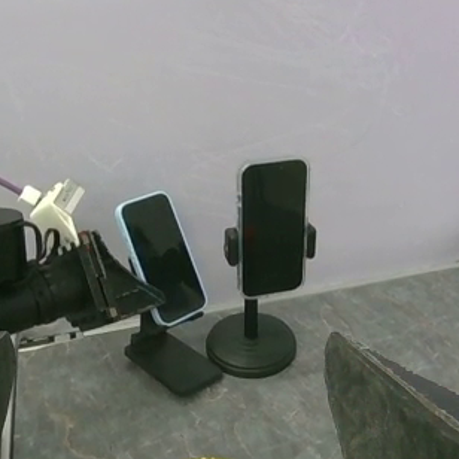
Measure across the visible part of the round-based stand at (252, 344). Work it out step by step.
Real size ≈ 11.0 cm
Edge pixels: (206, 344), (295, 344)
Apparent size = 295 − 206 = 89 px
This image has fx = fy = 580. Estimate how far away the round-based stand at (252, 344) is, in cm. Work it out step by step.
Depth = focal length × real size / apparent size = 580 × 11.0 / 89 = 71.7 cm
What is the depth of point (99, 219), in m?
0.79
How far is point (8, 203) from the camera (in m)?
0.75
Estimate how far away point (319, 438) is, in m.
0.61
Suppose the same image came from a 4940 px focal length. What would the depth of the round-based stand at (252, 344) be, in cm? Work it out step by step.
Depth = focal length × real size / apparent size = 4940 × 11.0 / 89 = 610.6 cm
